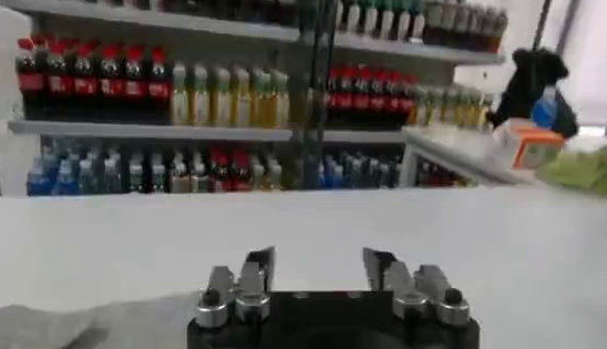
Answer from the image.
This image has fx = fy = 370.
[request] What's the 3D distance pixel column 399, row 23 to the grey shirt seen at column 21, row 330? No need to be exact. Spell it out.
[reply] One hundred forty-nine centimetres.
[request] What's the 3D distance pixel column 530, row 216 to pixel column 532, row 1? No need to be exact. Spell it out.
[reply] Two hundred seven centimetres.
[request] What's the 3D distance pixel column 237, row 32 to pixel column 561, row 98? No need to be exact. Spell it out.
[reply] One hundred twenty-one centimetres.
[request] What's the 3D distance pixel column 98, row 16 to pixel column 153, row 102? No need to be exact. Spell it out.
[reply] Thirty centimetres.
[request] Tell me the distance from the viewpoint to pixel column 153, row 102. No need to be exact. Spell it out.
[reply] One hundred twenty-two centimetres.
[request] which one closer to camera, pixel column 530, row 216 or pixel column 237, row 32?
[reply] Pixel column 530, row 216.
